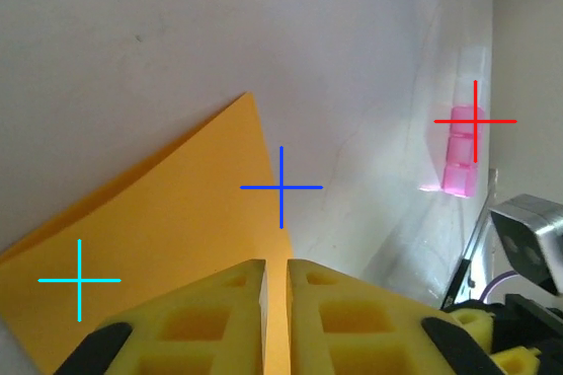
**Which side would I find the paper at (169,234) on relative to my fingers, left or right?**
left

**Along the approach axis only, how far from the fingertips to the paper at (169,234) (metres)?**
0.029 metres

